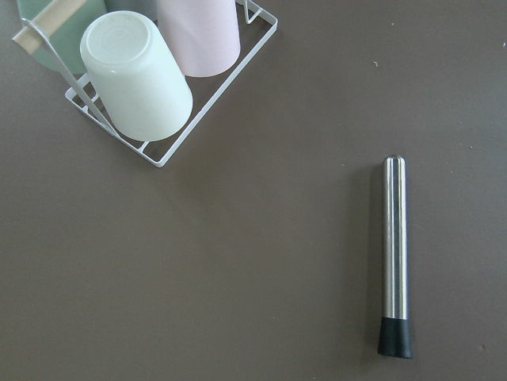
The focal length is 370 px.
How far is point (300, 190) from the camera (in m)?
0.405
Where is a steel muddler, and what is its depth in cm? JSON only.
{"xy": [394, 254], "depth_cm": 38.4}
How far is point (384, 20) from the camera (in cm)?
46.5
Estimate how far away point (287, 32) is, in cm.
45.0
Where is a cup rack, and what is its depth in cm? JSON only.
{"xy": [162, 163], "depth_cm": 39.7}
